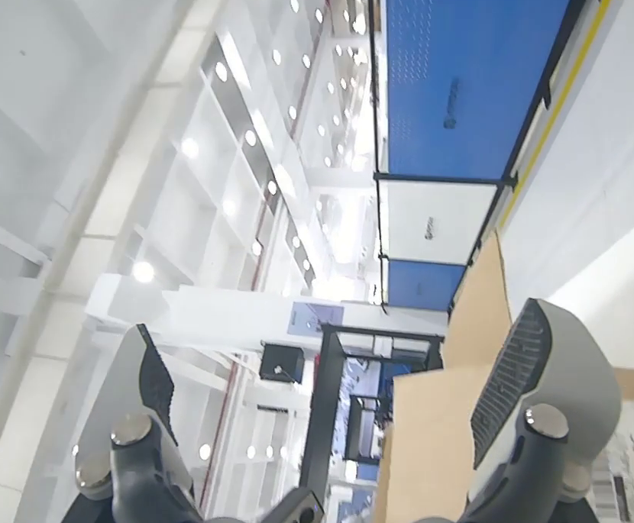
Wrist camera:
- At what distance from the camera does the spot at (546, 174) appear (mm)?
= 2358
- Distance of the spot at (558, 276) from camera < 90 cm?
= No
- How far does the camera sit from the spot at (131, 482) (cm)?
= 7.0
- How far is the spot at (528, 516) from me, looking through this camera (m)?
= 0.057
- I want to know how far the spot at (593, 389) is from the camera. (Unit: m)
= 0.070
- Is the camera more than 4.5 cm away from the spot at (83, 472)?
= Yes
